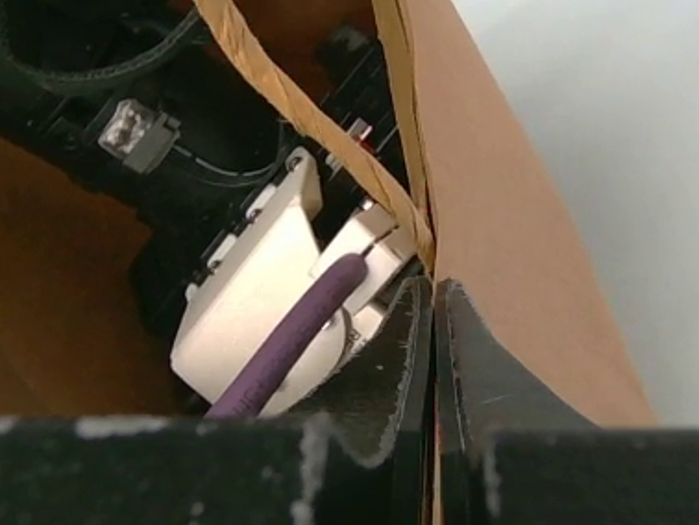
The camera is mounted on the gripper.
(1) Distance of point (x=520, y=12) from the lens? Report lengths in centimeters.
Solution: 49.1 cm
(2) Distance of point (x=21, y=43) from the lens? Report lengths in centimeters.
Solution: 20.7 cm
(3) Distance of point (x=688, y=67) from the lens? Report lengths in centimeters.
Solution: 44.0 cm
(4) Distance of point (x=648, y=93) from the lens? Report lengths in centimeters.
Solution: 44.4 cm
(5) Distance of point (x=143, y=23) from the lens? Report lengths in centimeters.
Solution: 21.4 cm
